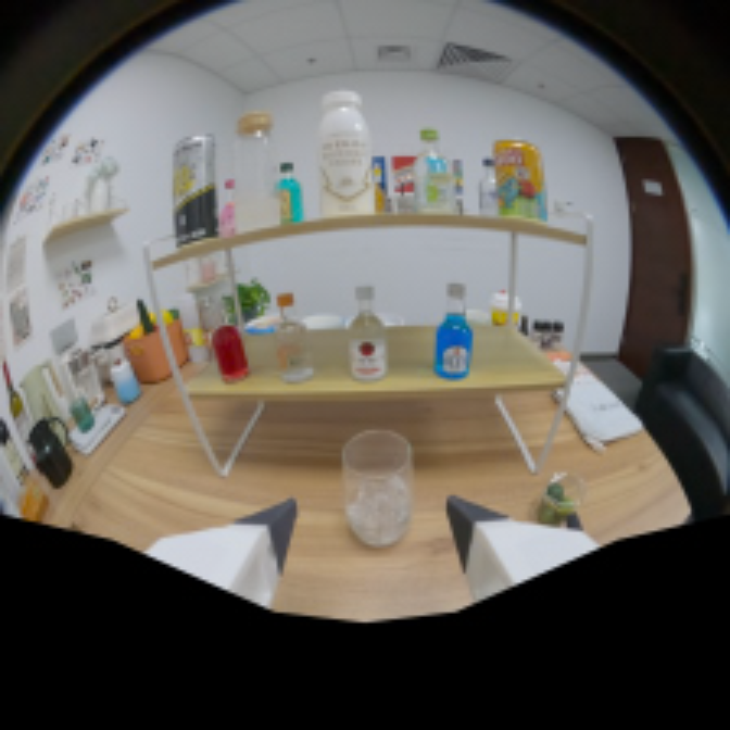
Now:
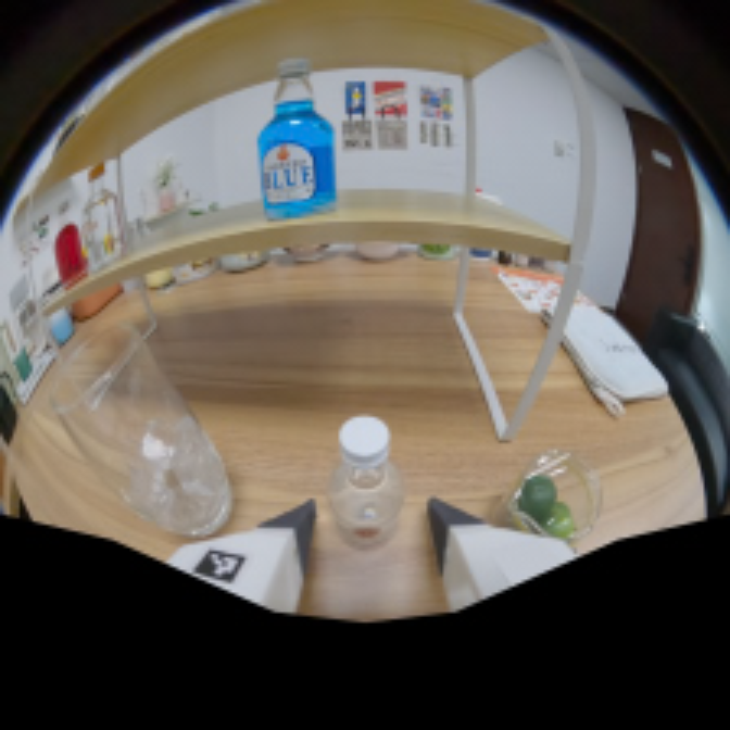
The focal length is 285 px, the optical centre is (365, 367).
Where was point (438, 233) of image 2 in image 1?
[514, 388]
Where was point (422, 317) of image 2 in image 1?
[475, 404]
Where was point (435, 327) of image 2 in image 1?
[485, 410]
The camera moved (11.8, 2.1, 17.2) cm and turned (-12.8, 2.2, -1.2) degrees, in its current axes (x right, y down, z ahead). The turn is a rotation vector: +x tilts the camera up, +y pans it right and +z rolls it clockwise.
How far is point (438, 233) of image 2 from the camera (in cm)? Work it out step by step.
Match in image 1: (514, 388)
Lens distortion: too large to triangulate
Depth ≈ 11.1 cm
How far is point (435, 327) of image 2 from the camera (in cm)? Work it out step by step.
Match in image 1: (485, 410)
Lens distortion: too large to triangulate
Depth ≈ 33.6 cm
